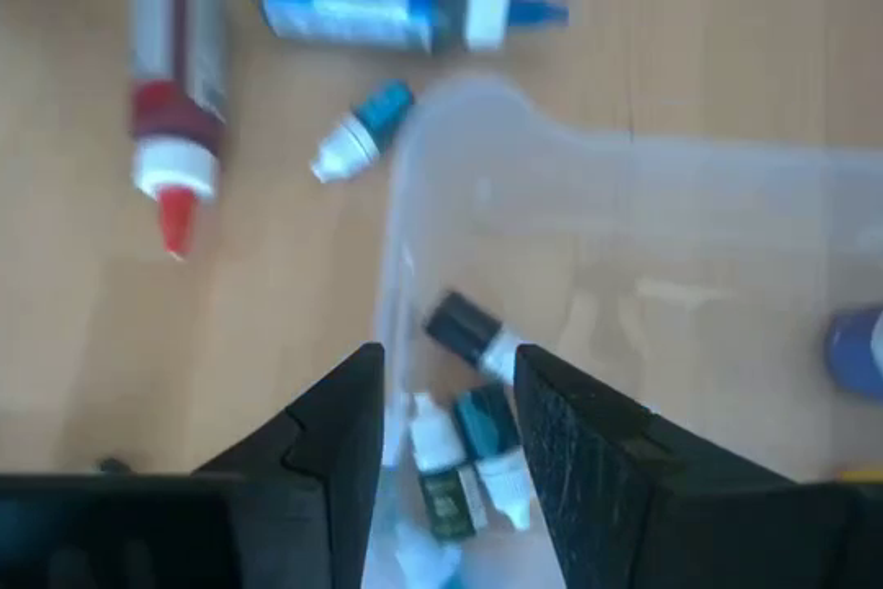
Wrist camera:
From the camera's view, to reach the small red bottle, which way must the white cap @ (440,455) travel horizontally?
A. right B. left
B
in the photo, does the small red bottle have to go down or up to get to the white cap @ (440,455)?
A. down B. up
A
